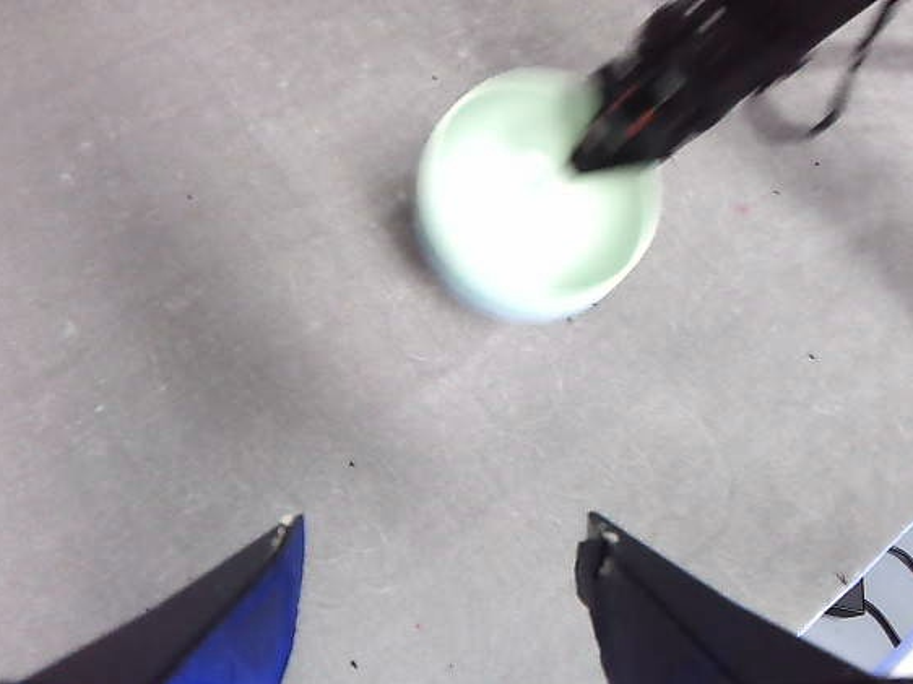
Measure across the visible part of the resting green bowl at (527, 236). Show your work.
Actual span ≈ 15.1 cm
Opposite edges: (454, 105), (606, 292)
Span in the image = √((606 − 454)² + (292 − 105)²) = 241 px
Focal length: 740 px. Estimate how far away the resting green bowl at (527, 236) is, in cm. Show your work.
Depth = focal length × actual span / span in the image = 740 × 15.1 / 241 = 46.4 cm
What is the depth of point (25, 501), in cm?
45.3
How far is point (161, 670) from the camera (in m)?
0.08
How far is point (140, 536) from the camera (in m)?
0.45
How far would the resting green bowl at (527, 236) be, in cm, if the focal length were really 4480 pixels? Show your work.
Depth = focal length × actual span / span in the image = 4480 × 15.1 / 241 = 280.7 cm
